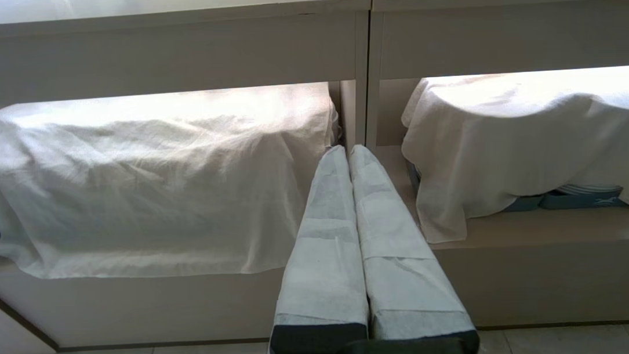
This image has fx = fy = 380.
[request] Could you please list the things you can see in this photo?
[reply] I can see two pale cloths draped over things in a white shelving unit, part of a blue object under the right cloth, a strip of floor, and the two gripper fingers.
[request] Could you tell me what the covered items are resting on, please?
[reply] A white shelving unit
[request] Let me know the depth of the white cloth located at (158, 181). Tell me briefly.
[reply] It's roughly 76.0 cm from the lens.
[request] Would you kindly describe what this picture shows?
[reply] A gripper with two pale, wrapped fingers points towards a white shelving unit whose two openings hold items covered by light cloths.
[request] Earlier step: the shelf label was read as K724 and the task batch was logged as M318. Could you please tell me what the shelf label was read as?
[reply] K724
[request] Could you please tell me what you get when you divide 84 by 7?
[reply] 12
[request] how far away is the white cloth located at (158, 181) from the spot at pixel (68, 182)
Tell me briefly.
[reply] I'd say 19.1 cm.
